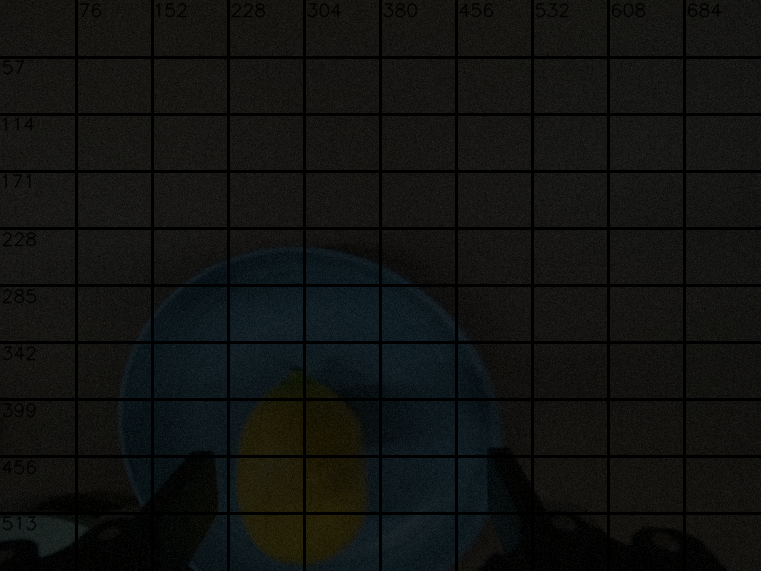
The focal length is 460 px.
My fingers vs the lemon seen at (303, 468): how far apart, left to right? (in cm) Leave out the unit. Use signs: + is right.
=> -2.3
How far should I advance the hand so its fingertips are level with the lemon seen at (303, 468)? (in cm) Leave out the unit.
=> 2.8
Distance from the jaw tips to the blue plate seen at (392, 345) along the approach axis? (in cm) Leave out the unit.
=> 7.9
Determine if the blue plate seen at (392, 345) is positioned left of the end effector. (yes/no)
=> no
